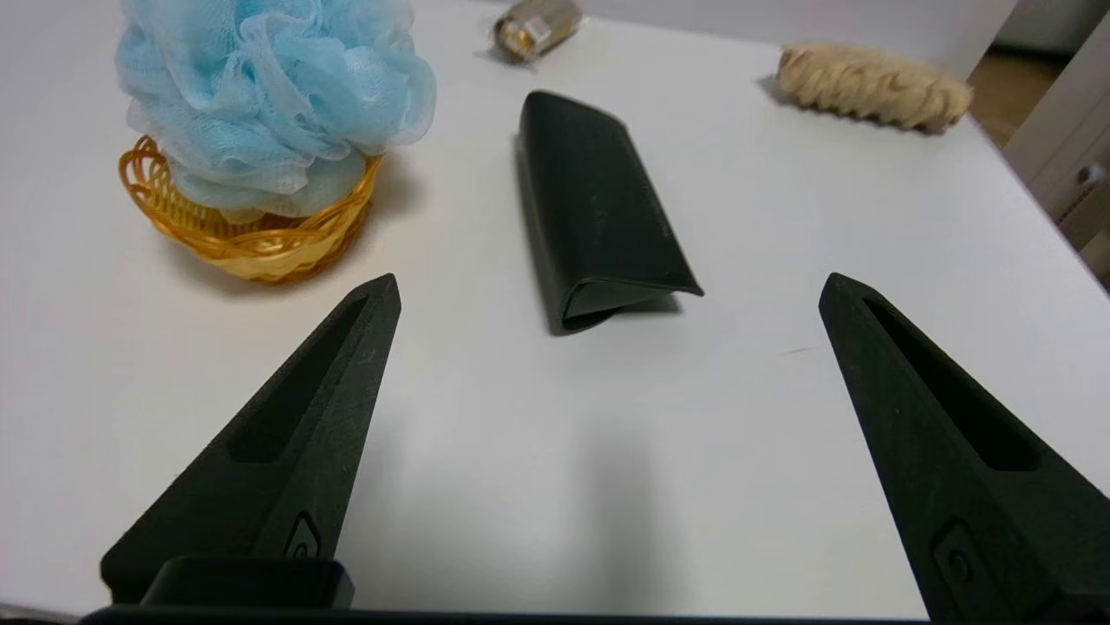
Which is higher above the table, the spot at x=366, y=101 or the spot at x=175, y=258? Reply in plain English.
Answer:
The one that's higher is the spot at x=366, y=101.
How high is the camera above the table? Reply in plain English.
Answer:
The camera is 21.1 cm above the table.
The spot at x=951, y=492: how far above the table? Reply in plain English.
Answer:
Relative to the table, the height of the spot at x=951, y=492 is 14.5 cm.
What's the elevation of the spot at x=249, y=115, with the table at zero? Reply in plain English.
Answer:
Relative to the table, the height of the spot at x=249, y=115 is 8.9 cm.
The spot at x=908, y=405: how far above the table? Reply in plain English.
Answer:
Relative to the table, the height of the spot at x=908, y=405 is 14.4 cm.
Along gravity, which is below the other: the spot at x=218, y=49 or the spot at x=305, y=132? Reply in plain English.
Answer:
The one that's lower is the spot at x=305, y=132.
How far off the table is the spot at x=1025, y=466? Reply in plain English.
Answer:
The spot at x=1025, y=466 is 14.9 cm above the table.
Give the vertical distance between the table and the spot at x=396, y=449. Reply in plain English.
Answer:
The spot at x=396, y=449 is 0.0 cm above the table.
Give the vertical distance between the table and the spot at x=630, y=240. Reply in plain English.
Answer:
Relative to the table, the height of the spot at x=630, y=240 is 3.8 cm.
